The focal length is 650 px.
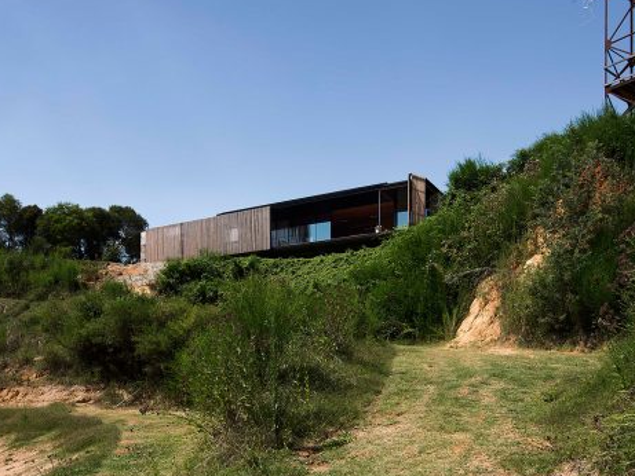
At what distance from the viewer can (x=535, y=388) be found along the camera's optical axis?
24.8ft

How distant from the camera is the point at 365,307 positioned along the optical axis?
1340 centimetres

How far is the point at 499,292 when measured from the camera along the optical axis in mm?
13941

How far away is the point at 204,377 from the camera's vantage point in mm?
7195

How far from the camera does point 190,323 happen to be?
11861 millimetres

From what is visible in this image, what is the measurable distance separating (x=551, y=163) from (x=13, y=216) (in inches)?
1919

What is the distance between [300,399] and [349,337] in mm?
3637

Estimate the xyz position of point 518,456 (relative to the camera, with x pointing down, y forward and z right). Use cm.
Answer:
(176, 515, 162)

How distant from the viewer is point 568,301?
1160cm

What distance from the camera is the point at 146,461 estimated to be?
24.0 ft

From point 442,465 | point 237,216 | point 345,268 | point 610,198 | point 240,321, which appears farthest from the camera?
point 237,216

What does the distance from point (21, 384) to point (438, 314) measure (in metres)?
10.0

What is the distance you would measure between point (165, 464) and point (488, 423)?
3.40 metres

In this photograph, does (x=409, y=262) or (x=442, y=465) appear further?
(x=409, y=262)

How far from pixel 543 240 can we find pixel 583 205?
1080 millimetres

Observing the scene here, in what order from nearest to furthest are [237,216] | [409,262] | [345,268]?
1. [409,262]
2. [345,268]
3. [237,216]

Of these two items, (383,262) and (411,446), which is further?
(383,262)

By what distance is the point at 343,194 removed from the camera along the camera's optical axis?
88.2 ft

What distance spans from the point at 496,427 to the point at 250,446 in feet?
7.81

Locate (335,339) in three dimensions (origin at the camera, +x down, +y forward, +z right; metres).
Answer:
(1.59, 10.16, 0.29)

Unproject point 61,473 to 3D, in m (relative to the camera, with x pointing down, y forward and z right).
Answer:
(2.68, 7.51, -2.90)

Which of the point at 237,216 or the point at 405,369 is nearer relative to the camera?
the point at 405,369

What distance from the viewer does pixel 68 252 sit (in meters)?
30.1
